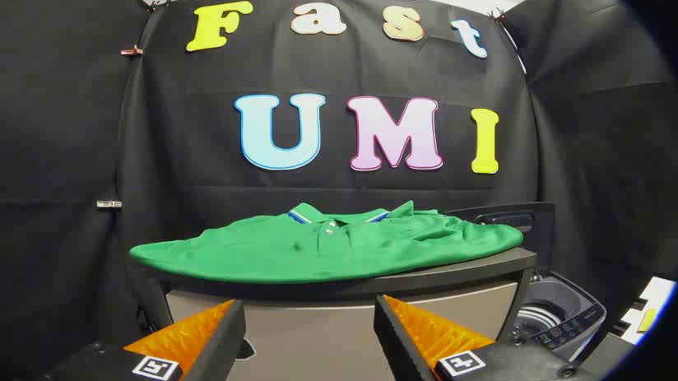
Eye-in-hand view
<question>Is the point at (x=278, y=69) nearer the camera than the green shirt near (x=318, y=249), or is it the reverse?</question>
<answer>the green shirt near (x=318, y=249)</answer>
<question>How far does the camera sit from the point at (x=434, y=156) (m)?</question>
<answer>0.999 m</answer>
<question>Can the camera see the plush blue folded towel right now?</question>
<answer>no</answer>
